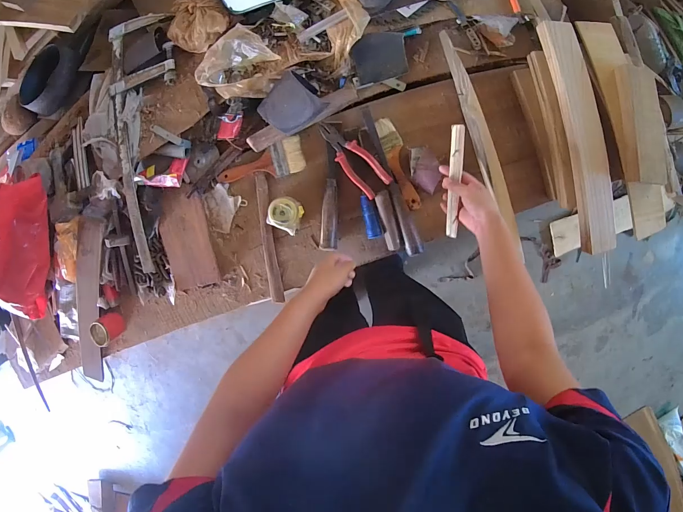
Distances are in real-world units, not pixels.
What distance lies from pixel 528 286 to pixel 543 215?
1.03 meters

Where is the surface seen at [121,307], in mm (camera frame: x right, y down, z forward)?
(-607, 127, 803)

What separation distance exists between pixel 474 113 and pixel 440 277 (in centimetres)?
84.0

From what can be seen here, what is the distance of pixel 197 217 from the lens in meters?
0.70

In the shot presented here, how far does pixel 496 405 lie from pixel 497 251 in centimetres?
30.9

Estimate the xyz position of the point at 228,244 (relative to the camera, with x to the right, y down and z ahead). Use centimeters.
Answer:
(-24.7, -2.7, 73.3)

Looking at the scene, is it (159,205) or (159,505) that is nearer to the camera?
(159,505)

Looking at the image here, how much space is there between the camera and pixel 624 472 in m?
0.13

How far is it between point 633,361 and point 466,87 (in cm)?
182.4

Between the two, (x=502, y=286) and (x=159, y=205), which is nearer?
(x=502, y=286)

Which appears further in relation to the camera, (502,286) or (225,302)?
(225,302)

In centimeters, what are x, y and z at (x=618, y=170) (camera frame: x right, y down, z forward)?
(57.5, -19.6, 54.0)

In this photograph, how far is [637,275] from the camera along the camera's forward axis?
1.25 meters

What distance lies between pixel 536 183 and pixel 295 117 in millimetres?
507

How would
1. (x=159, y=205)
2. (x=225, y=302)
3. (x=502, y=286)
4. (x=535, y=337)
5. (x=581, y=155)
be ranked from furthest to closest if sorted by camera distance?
(x=225, y=302) > (x=159, y=205) > (x=581, y=155) > (x=502, y=286) > (x=535, y=337)

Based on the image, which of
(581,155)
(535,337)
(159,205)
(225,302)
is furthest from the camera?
(225,302)

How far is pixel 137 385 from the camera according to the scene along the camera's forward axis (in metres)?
1.67

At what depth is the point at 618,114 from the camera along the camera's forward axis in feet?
1.60

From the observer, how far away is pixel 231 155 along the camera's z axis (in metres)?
0.68

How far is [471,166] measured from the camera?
0.64 m

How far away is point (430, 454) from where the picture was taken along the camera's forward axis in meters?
0.20

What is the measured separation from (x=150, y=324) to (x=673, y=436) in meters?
2.79

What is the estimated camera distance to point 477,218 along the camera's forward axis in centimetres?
52.2
